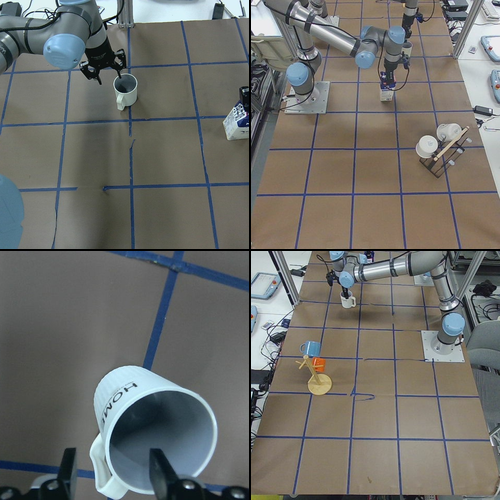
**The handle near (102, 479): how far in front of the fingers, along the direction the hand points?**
4.6 centimeters

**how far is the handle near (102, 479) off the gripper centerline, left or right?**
left: 0.5 centimeters

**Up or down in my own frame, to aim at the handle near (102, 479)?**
down

